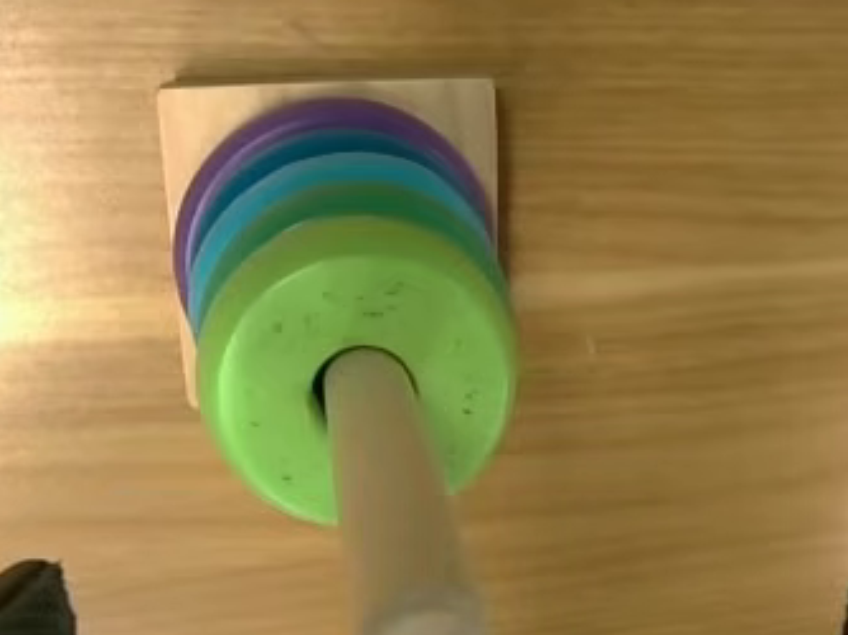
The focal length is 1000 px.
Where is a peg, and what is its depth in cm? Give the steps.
Location: (399, 524)
Endpoints: (342, 533), (453, 518)
Size in pixels = sqrt((453 - 342)^2 + (533 - 518)^2) = 112 px
Physical size ≈ 1.3 cm
Distance from the camera = focal length * physical size / size in pixels = 1000 * 1.3 / 112 = 11.6 cm
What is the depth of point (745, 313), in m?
0.30
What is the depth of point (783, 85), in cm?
28.3
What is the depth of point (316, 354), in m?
0.16
